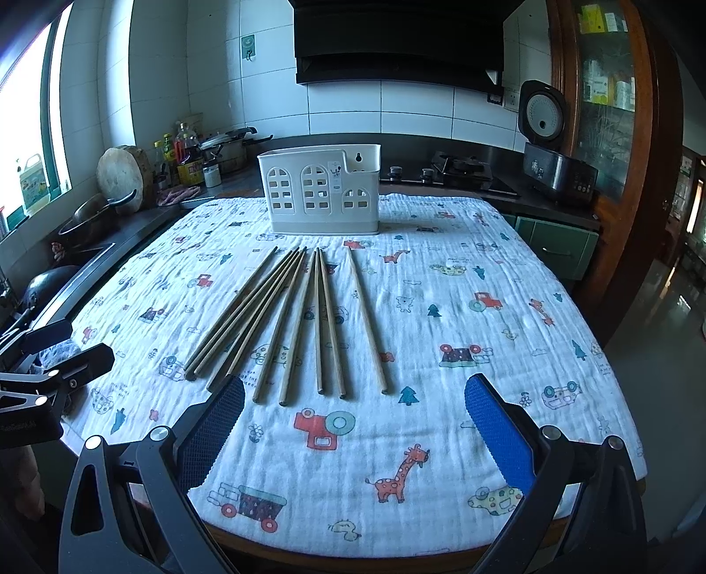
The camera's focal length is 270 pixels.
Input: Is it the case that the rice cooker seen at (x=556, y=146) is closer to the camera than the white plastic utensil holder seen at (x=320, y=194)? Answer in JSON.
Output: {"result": false}
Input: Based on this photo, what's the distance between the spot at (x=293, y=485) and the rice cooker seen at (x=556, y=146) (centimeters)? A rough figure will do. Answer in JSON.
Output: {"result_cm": 142}
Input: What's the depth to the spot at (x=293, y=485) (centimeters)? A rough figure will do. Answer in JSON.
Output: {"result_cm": 15}
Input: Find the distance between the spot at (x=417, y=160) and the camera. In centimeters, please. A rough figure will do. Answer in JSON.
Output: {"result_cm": 108}
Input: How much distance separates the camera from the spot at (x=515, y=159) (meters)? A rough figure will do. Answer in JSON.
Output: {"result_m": 1.01}
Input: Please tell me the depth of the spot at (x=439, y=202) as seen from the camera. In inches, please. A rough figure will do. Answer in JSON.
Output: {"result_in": 22}
